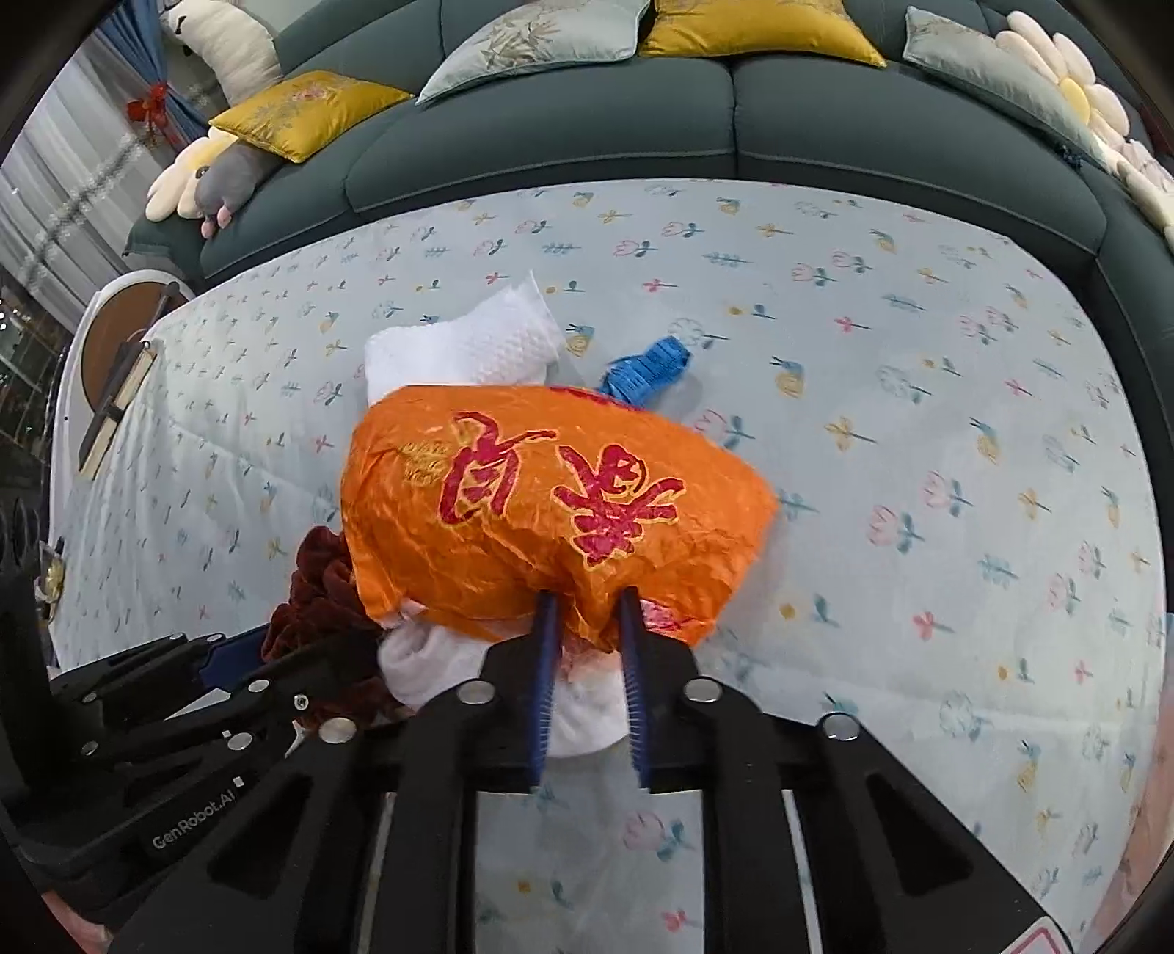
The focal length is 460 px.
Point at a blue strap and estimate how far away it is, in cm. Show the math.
Pixel: (633, 379)
Edges: (630, 355), (659, 390)
Size in the image = √((659 - 630)² + (390 - 355)²) = 45 px
Actual size ≈ 1.8 cm
Distance = focal length × actual size / size in the image = 460 × 1.8 / 45 = 18.4 cm
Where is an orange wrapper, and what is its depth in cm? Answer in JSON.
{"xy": [478, 498], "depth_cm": 11.5}
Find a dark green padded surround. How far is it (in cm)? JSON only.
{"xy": [662, 114], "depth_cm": 47.4}
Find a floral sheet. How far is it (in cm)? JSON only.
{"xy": [955, 581], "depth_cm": 12.7}
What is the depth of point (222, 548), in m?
0.213
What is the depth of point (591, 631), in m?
0.114
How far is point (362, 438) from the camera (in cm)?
13.5
